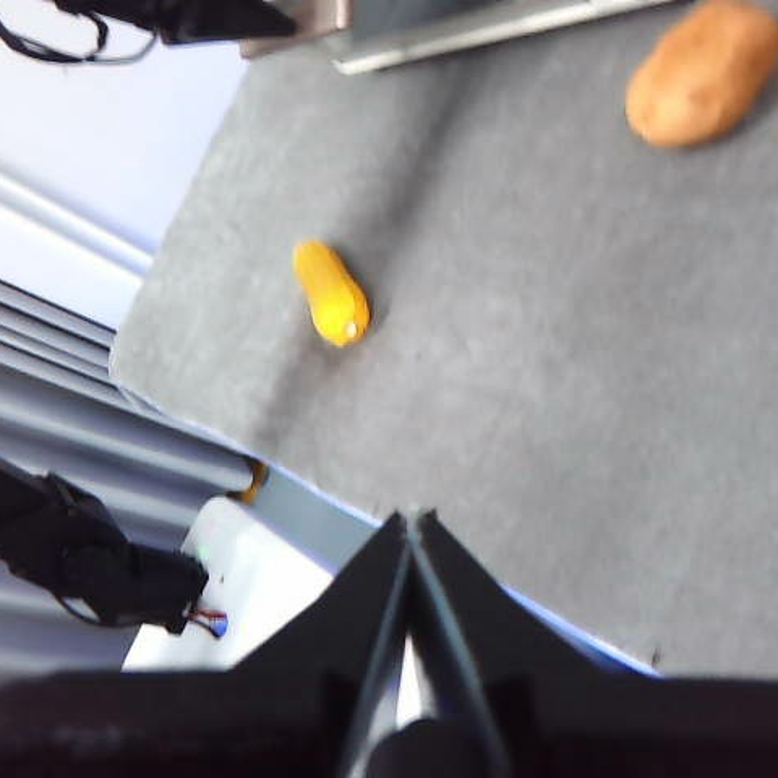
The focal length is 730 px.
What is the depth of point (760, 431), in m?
0.359
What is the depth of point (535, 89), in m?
0.561
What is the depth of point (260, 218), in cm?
77.6
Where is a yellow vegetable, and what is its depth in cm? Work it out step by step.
Location: (329, 290)
Opposite edges: (305, 300), (359, 282)
Apparent size = sqrt((359 - 305)**2 + (300 - 282)**2) = 57 px
Real size ~ 4.7 cm
Distance = focal length * real size / apparent size = 730 * 4.7 / 57 = 60.2 cm
